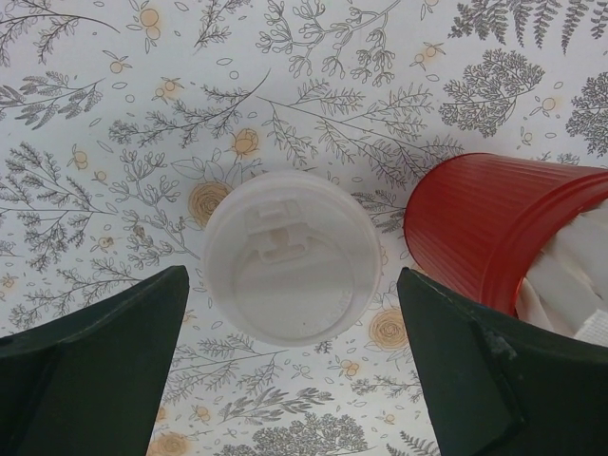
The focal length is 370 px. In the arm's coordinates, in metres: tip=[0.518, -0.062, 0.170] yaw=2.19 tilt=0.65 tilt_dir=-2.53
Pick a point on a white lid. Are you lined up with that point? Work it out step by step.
White lid: pixel (292, 260)
Going straight down, the gripper lands at: (293, 259)
Gap right in the picture ≈ -0.001 m
Gap up in the picture ≈ -0.001 m
Picture right, in the arm's axes = (cos(yaw), sin(yaw)) = (cos(2.19), sin(2.19)) = (-0.580, 0.814)
Picture up, in the arm's axes = (-sin(yaw), cos(yaw)) = (-0.814, -0.580)
Move = gap right × picture right + gap up × picture up = -0.001 × (-0.580, 0.814) + (-0.001) × (-0.814, -0.580) = (0.001, 0.000) m
New position = tip + move = (0.518, -0.062) + (0.001, 0.000) = (0.519, -0.062) m
Distance to move = √(0.001² + 0.000²) = 0.001 m
Lined up (within 0.02 m)? 0.001 < 0.02, so yes
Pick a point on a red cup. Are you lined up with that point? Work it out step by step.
Red cup: pixel (482, 214)
Going straight down, the gripper lands at: (293, 259)
Gap right in the picture ≈ 0.094 m
Gap up in the picture ≈ 0.018 m
Picture right, in the arm's axes = (cos(yaw), sin(yaw)) = (cos(2.19), sin(2.19)) = (-0.580, 0.814)
Picture up, in the arm's axes = (-sin(yaw), cos(yaw)) = (-0.814, -0.580)
Move = gap right × picture right + gap up × picture up = 0.094 × (-0.580, 0.814) + 0.018 × (-0.814, -0.580) = (-0.069, 0.066) m
New position = tip + move = (0.518, -0.062) + (-0.069, 0.066) = (0.449, 0.004) m
Distance to move = √((-0.069)² + 0.066²) = 0.095 m
Lined up (within 0.02 m)? 0.095 ≥ 0.02, so no
